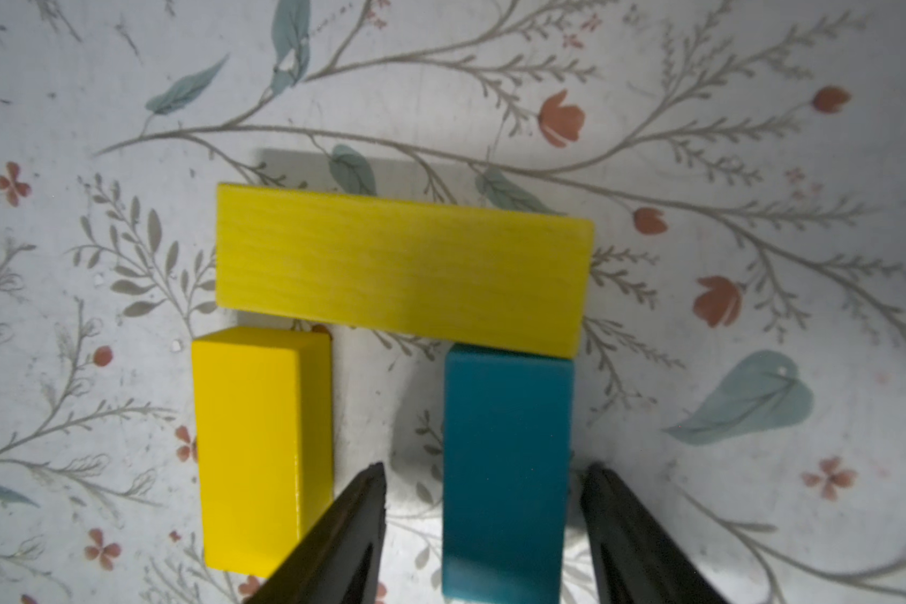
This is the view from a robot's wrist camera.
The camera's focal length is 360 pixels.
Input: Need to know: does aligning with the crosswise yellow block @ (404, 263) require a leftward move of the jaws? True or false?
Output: True
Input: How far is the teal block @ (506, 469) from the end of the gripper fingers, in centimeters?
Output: 1.6 cm
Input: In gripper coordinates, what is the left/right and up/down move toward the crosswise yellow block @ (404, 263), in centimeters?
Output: Left by 2.1 cm, up by 5.5 cm
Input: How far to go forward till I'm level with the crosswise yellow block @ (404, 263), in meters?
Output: 0.013 m
